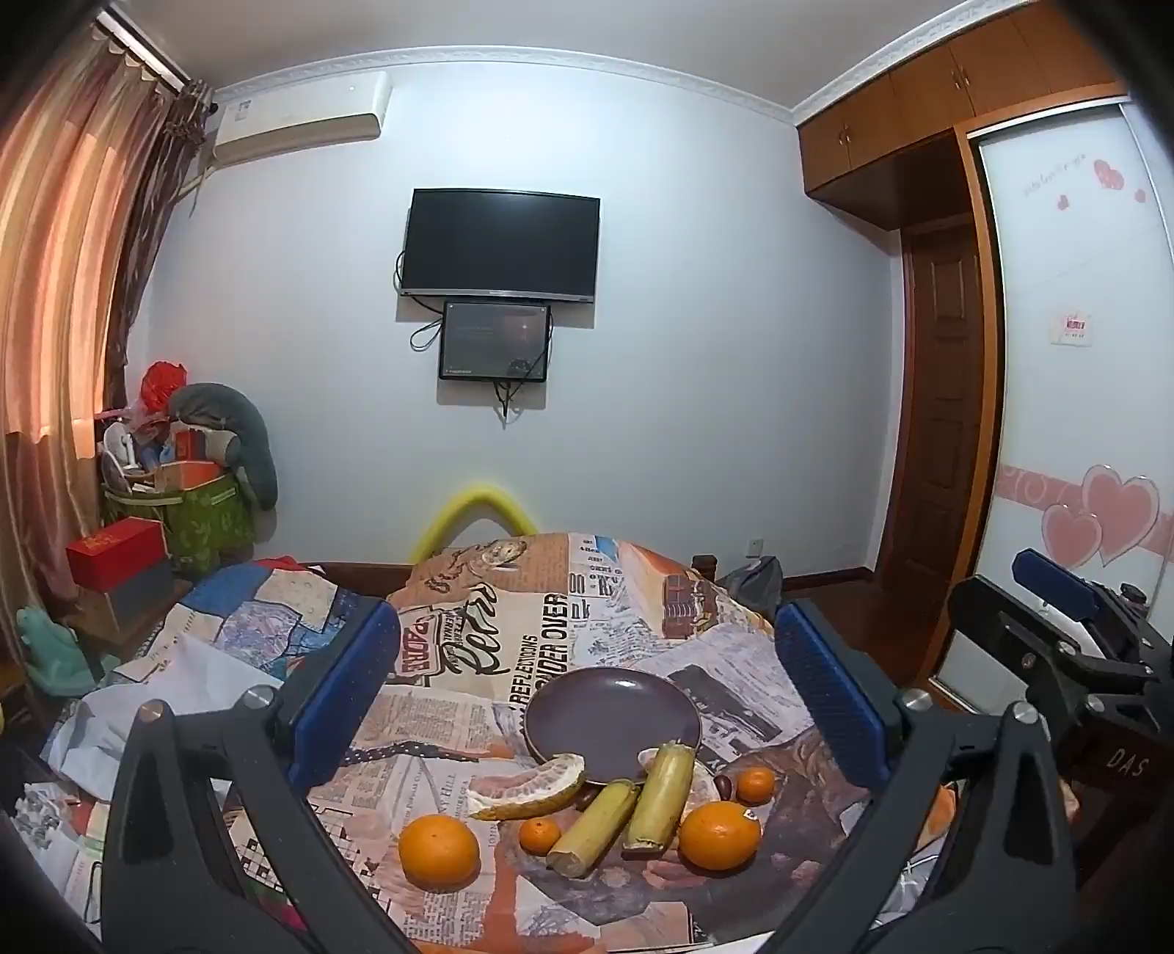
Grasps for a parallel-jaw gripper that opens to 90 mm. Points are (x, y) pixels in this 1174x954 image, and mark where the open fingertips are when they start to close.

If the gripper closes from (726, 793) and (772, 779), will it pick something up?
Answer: Yes

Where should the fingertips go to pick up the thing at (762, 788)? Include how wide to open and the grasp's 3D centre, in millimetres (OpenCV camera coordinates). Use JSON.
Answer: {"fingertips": [[726, 782], [781, 797]], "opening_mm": 59, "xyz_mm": [158, 304, 333]}

